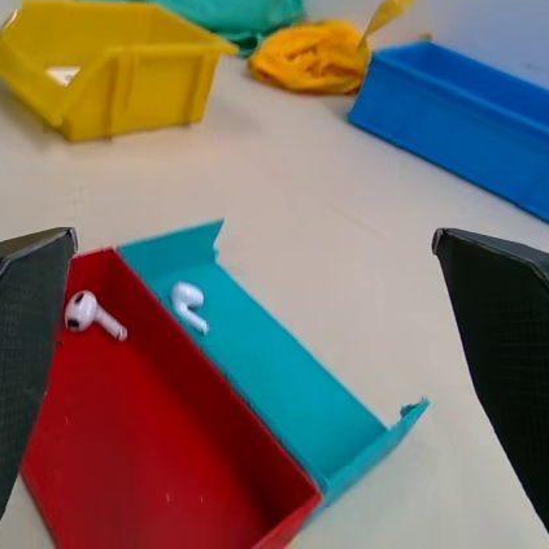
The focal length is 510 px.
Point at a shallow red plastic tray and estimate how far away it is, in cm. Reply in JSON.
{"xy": [149, 457], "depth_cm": 21.2}
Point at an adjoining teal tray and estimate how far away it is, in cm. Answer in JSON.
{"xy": [335, 438], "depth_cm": 24.4}
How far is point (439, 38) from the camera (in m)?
0.759
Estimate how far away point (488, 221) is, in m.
0.501
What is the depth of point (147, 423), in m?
0.225
